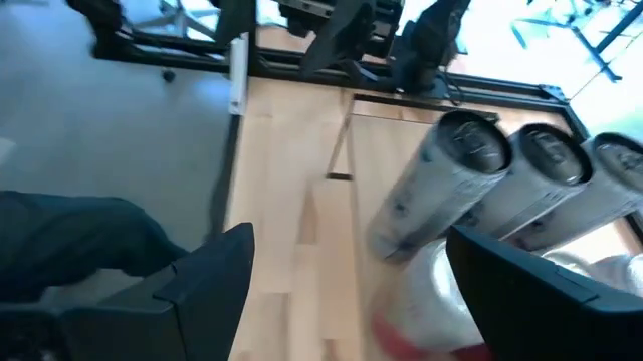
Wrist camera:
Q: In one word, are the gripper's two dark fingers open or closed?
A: Open
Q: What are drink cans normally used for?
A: They are used to store and sell beverages in sealed portions.
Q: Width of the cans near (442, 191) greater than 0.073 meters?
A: No
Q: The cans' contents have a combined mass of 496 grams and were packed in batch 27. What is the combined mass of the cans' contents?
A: 496 grams
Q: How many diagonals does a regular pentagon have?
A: A regular pentagon has five diagonals.
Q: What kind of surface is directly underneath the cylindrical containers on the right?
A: A light wooden surface
